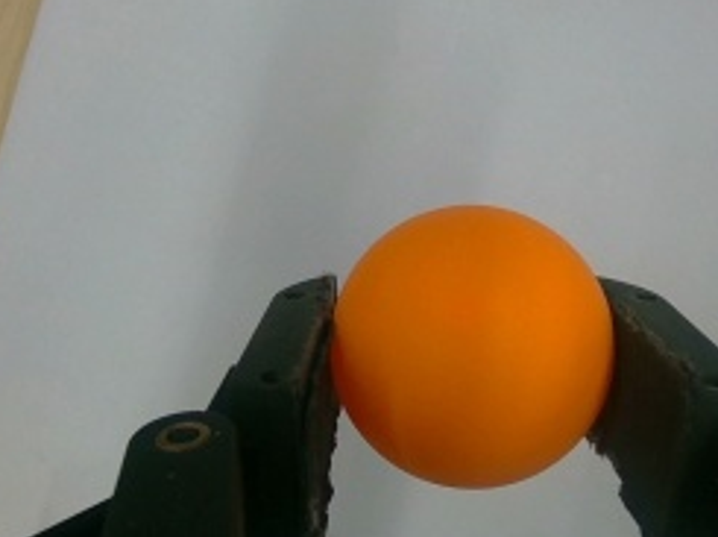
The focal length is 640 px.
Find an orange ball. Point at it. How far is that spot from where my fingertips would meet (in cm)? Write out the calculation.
Where the fingertips would meet: pixel (461, 330), depth ≈ 11.4 cm
Orange ball: pixel (473, 327), depth ≈ 7.2 cm
Forward = object depth - fingertip depth = 7.2 - 11.4 = -4.2 cm
Right of the fingertips ≈ -0.2 cm
Down from the fingertips ≈ -0.3 cm
Distance = √(forward² + right² + down²) = √((-4.2)² + (-0.2)² + (-0.3)²) = 4.2 cm
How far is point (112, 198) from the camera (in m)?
0.316
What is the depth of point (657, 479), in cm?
7.0
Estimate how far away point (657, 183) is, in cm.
25.7
